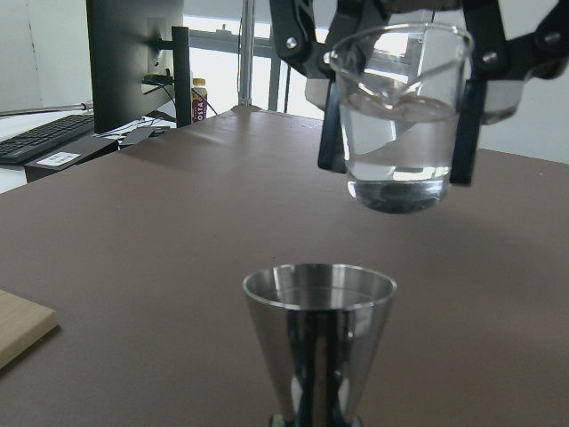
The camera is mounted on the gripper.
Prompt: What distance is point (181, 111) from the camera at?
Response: 107.3 cm

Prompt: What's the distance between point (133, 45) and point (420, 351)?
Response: 84.9 cm

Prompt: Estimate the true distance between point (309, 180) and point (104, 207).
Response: 37.3 cm

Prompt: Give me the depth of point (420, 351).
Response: 40.8 cm

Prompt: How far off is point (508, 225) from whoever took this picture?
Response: 69.3 cm

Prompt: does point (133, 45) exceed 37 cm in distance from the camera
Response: yes

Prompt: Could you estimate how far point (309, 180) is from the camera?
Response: 80.4 cm

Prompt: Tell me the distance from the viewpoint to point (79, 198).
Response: 64.2 cm

